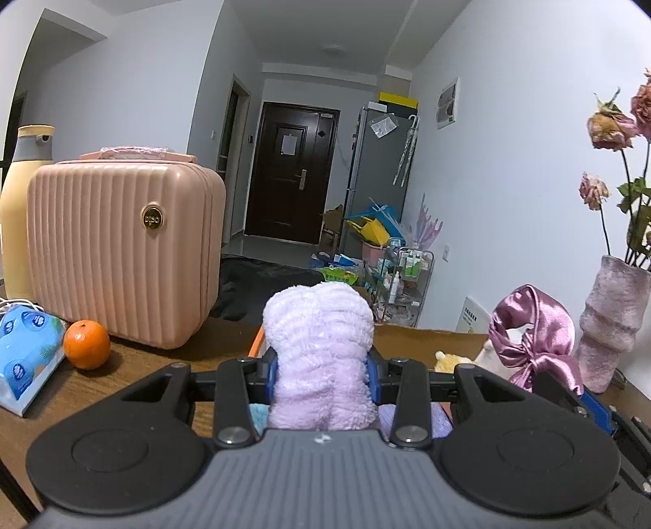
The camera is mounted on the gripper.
Find the distance between the spot at pixel <241, 91> and the camera. I need it in mm. In camera coordinates, the spot at pixel <241, 91> has a depth of 3237 mm.
Which is nearer to the camera, would you say: the spot at pixel <105, 350> or the spot at pixel <255, 38>? Weighing the spot at pixel <105, 350> against the spot at pixel <255, 38> for camera distance, the nearer is the spot at pixel <105, 350>.
Camera distance of the spot at pixel <356, 334>, in mm? From the viewpoint of this photo, the spot at pixel <356, 334> is 128 mm away.
Is the spot at pixel <162, 214> nearer than 600 mm to the camera or not? yes
how far away is the spot at pixel <290, 257> from the camera in this shot
I need it in mm. The camera sees the spot at pixel <290, 257> at a depth of 3829 mm.
depth from camera for the spot at pixel <395, 370>
I need it in mm. The spot at pixel <395, 370> appears at a camera distance of 108 mm.
In three-dimensional space, how far apart are the spot at pixel <241, 91> and the spot at pixel <105, 350>, in mm? Taking depth into account, the spot at pixel <241, 91> and the spot at pixel <105, 350> are 3854 mm apart.
